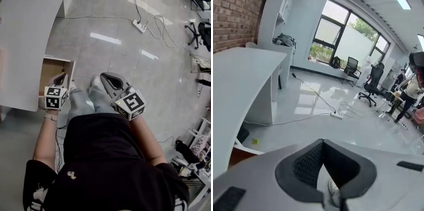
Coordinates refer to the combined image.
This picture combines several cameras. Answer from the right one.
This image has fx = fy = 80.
Tell me the distance from the camera to the surface at <356, 47>. Answer in m. -> 2.76 metres, roughly.
Tell me the distance from the camera to the surface at <373, 39>. Answer in m. -> 2.60 metres, roughly.
Tell me the distance from the camera to the surface at <357, 96>. Answer in m. -> 2.49 metres, roughly.
Tell me the distance from the camera to the surface at <363, 106>. Answer in m. -> 2.09 metres, roughly.
Tell me the distance from the camera to the surface at <303, 84>. Answer in m. -> 1.93 metres, roughly.
Tell me the distance from the camera to the surface at <285, 123>. Answer in m. -> 1.01 metres, roughly.
Less than 0.5 metres from the camera: is that where the surface at <261, 82> is? Reply YES or NO. -> YES
